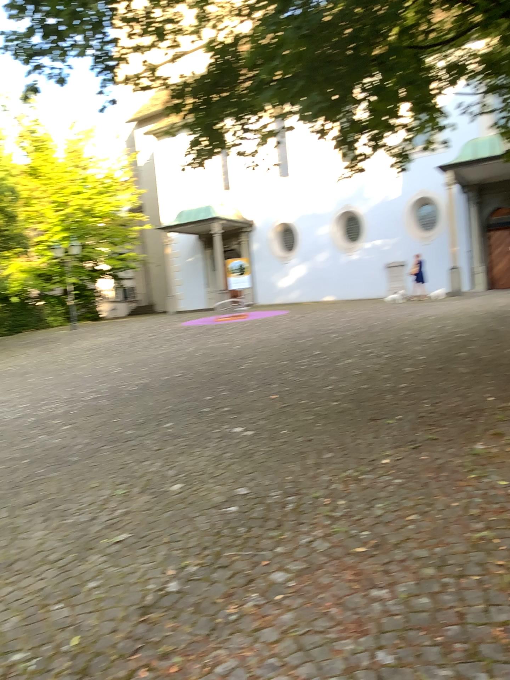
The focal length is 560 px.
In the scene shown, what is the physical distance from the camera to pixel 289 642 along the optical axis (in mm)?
2080

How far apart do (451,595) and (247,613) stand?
814mm

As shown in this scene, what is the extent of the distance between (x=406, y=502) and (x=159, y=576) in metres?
1.39

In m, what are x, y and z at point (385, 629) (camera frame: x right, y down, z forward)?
(0.48, 1.09, 2.07)

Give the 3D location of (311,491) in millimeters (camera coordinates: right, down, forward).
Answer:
(353, 984, 3496)

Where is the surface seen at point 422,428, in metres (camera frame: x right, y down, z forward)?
(1.37, 0.78, 4.61)

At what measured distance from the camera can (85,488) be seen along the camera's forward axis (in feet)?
13.5

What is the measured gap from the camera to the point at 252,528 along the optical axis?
307cm

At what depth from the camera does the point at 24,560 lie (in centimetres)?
309

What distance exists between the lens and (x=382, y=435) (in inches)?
178

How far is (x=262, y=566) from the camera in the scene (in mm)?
2652

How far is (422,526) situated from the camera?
2.82m

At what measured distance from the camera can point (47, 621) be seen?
2.44m

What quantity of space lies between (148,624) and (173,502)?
1321mm

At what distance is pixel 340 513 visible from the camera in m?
3.12

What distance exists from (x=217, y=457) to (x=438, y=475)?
68.8 inches
